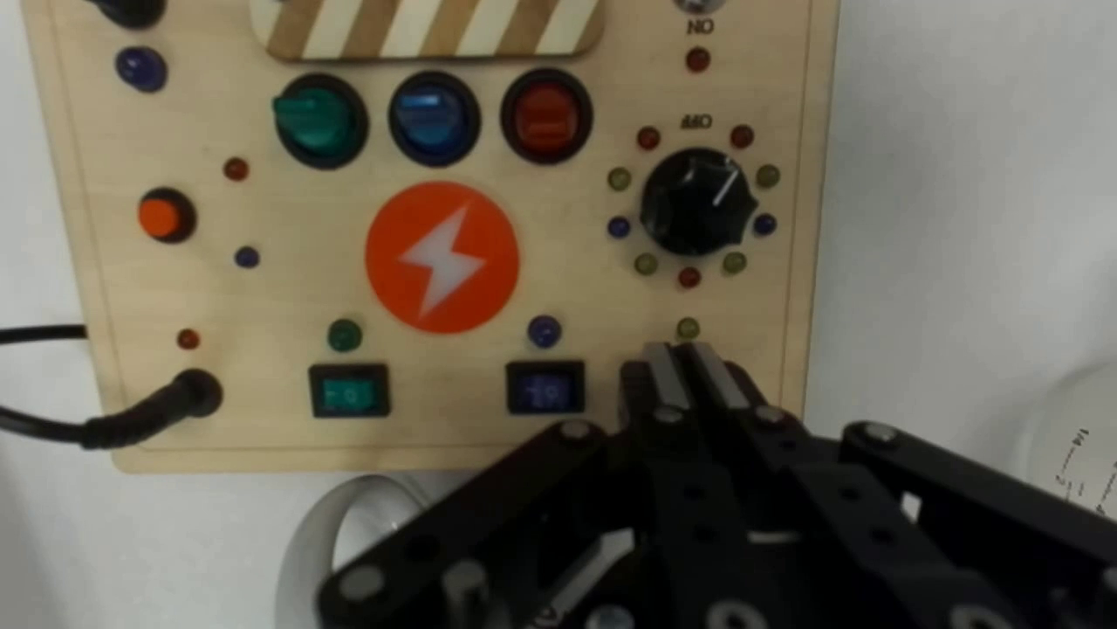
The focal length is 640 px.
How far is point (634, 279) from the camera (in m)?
0.17
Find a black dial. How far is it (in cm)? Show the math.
Location: (694, 210)
Edge pixels: (647, 179), (746, 226)
Size in the image = sqrt((746 - 647)^2 + (226 - 179)^2) = 110 px
Physical size: about 2.6 cm
Distance from the camera = focal length * physical size / size in the image = 640 * 2.6 / 110 = 15.1 cm
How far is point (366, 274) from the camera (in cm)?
17.0
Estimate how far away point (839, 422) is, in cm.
20.2
